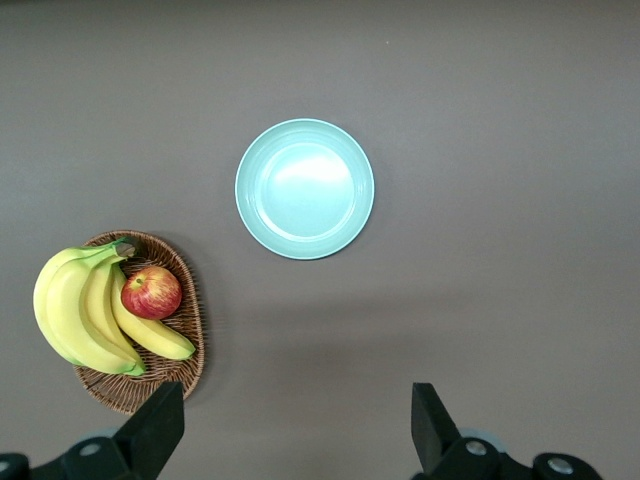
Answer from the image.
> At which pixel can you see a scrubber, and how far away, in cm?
Scrubber not visible
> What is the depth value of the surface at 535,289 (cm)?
56.8 cm
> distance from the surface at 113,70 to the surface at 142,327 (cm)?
38.1 cm
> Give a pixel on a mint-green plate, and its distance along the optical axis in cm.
305,188, 56.4 cm
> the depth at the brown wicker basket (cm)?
57.8 cm
